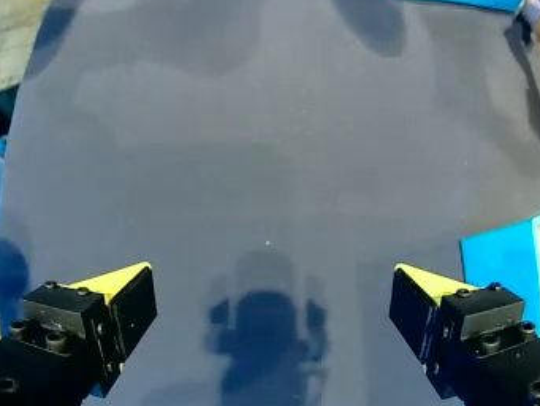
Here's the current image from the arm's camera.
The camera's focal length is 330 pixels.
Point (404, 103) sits 16.5 inches from the camera.
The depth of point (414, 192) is 15.6 inches.
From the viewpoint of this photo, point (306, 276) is 14.8 inches away.
